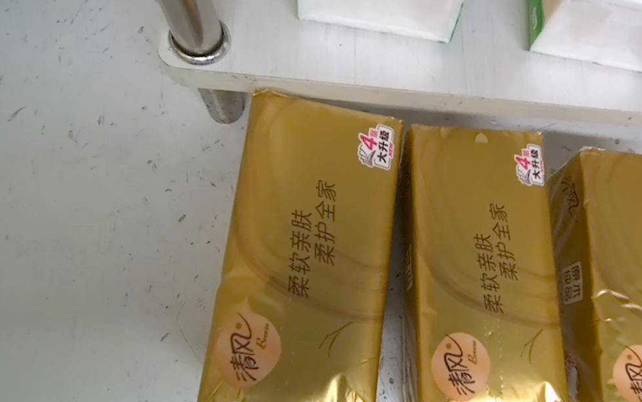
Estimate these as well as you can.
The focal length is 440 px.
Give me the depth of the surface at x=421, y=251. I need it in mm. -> Looks like 231 mm.
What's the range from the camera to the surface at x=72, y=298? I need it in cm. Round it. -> I'd estimate 30 cm.
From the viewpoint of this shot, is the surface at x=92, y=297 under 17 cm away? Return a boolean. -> false
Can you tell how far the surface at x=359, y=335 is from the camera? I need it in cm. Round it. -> Somewhere near 21 cm.
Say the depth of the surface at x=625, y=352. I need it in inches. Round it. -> Close to 8 in.
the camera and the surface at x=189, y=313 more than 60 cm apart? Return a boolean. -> false
